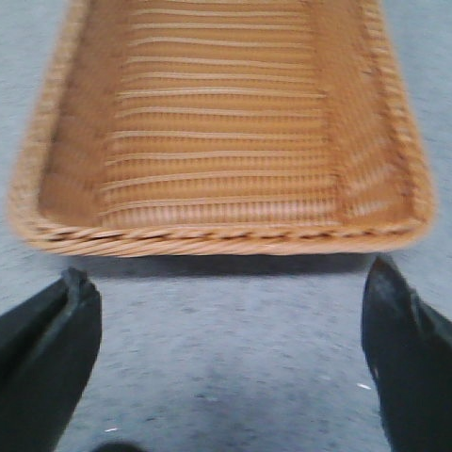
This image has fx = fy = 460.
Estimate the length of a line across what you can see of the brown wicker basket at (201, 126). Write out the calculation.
Actual size ≈ 24.3 cm
Opposite edges: (30, 128), (415, 128)
Apparent size = 415 − 30 = 385 px
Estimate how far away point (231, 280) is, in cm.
30.7
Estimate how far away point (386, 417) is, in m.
0.098
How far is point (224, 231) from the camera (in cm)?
25.0
